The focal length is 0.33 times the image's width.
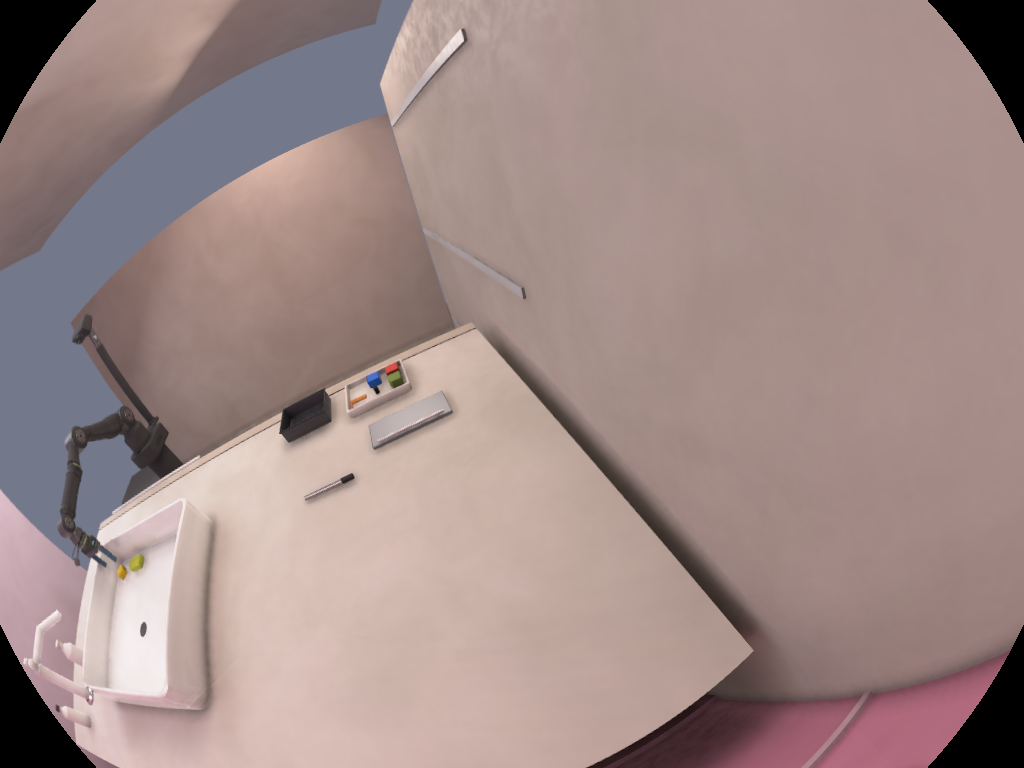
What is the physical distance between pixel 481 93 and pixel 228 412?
307.6cm

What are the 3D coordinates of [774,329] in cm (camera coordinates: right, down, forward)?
(23.9, -5.0, 24.4)

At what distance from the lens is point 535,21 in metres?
0.266

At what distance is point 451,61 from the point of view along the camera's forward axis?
1.638 feet

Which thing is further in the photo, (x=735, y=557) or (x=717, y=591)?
(x=717, y=591)

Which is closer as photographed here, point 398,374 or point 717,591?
point 717,591

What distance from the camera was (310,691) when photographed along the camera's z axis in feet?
1.238

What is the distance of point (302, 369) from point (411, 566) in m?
2.414

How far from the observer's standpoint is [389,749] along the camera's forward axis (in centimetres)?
30.1

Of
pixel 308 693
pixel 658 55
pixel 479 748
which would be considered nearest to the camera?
pixel 658 55

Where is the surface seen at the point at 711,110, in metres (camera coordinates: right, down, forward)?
(0.168, -0.231, 0.186)

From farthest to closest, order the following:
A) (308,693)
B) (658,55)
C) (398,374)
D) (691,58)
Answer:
1. (398,374)
2. (308,693)
3. (658,55)
4. (691,58)

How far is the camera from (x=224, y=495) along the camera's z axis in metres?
0.806

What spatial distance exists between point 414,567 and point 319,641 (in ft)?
0.894

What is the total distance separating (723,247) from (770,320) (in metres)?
0.081

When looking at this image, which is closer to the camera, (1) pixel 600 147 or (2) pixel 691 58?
(2) pixel 691 58

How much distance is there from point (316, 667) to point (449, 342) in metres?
1.047

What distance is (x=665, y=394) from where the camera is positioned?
0.453 metres

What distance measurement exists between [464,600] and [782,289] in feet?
2.097

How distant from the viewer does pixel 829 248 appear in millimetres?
160

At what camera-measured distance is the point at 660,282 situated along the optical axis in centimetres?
36.6

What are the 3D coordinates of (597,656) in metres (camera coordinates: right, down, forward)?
(0.134, 0.428, 0.404)

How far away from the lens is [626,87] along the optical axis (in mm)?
244
